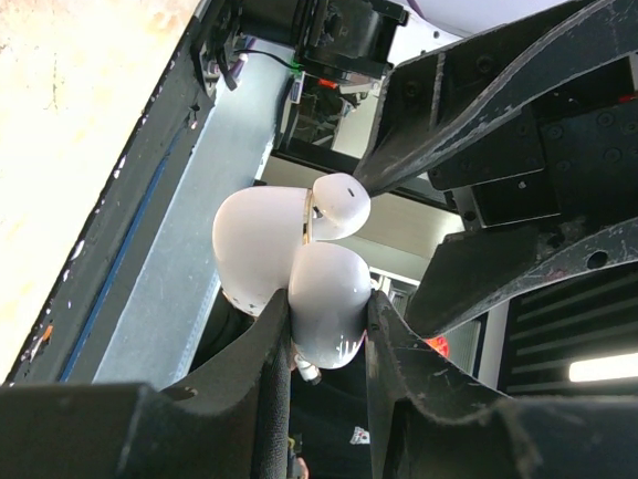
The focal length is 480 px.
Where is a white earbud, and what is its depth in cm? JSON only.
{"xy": [328, 284], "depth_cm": 12.2}
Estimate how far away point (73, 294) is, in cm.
32.2
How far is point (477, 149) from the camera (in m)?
0.199
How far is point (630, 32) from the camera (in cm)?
15.3
